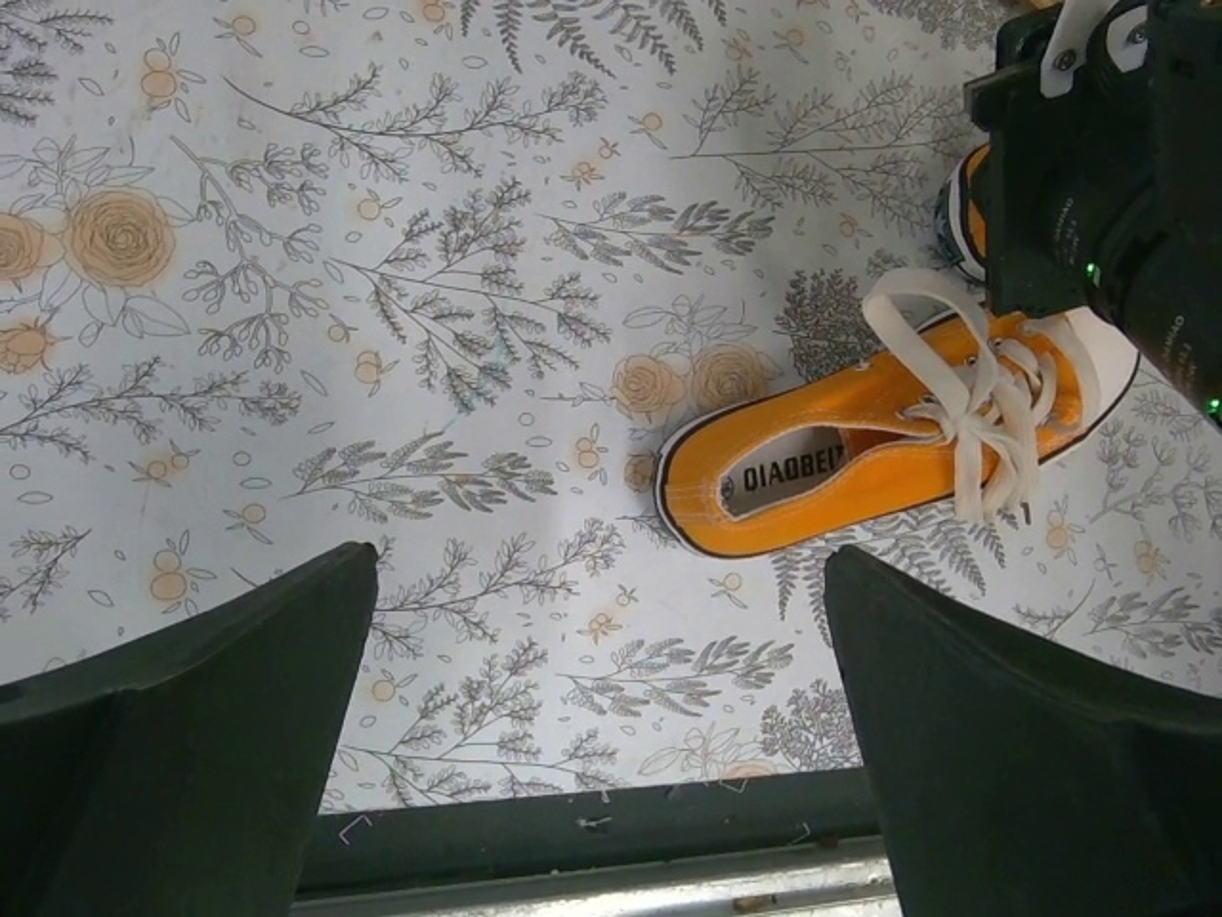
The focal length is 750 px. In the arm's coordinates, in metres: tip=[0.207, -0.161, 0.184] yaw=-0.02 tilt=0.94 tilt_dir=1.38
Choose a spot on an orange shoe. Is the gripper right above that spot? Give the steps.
Orange shoe: at (978, 400)
Going straight down, the gripper lands at: (513, 530)
Gap right in the picture ≈ 0.166 m
Gap up in the picture ≈ 0.050 m
Picture right, in the arm's axes = (cos(yaw), sin(yaw)) = (cos(-0.02), sin(-0.02)) = (1.000, -0.020)
Picture up, in the arm's axes = (-sin(yaw), cos(yaw)) = (0.020, 1.000)
Move = gap right × picture right + gap up × picture up = 0.166 × (1.000, -0.020) + 0.050 × (0.020, 1.000) = (0.167, 0.047) m
Target = tip + move = (0.207, -0.161) + (0.167, 0.047) = (0.374, -0.114) m
Length of the move = √(0.167² + 0.047²) = 0.173 m
Lined up (within 0.02 m)? 0.173 ≥ 0.02, so no
